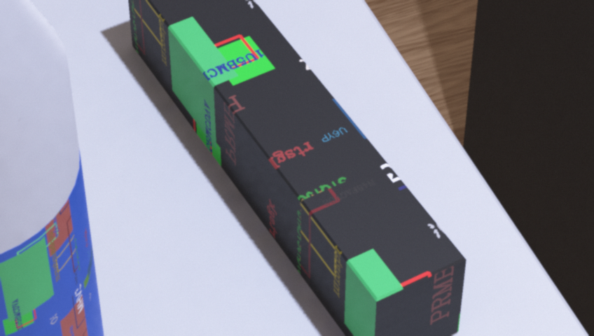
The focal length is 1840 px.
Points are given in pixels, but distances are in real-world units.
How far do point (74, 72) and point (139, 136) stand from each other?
4.7 centimetres

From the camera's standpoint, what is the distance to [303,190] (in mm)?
667

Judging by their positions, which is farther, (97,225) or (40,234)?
(97,225)

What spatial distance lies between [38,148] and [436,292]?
20.2cm

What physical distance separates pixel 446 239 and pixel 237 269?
0.294ft

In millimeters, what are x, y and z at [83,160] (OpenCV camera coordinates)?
(-85, -3, 735)

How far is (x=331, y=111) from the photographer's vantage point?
69.3cm

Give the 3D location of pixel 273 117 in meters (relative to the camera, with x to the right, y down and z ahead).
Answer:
(-0.009, -0.019, 0.691)

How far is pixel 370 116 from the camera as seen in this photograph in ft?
2.464

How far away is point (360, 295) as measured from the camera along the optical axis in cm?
64.6

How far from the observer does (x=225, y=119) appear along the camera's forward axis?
0.703 metres

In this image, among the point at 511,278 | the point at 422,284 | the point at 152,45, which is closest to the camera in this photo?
the point at 422,284

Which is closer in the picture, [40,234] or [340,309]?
[40,234]

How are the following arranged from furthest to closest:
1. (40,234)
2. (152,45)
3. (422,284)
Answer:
(152,45) > (422,284) > (40,234)

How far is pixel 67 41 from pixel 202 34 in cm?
8.5

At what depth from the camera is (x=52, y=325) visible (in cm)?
54.7

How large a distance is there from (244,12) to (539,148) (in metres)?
0.893

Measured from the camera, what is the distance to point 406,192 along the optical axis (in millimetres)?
666

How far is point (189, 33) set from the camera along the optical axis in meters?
0.721

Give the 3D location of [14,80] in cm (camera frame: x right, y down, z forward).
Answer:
(-7.4, -2.3, 48.3)

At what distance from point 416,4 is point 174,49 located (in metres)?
1.211

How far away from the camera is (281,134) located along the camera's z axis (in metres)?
0.685

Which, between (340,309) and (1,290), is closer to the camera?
(1,290)
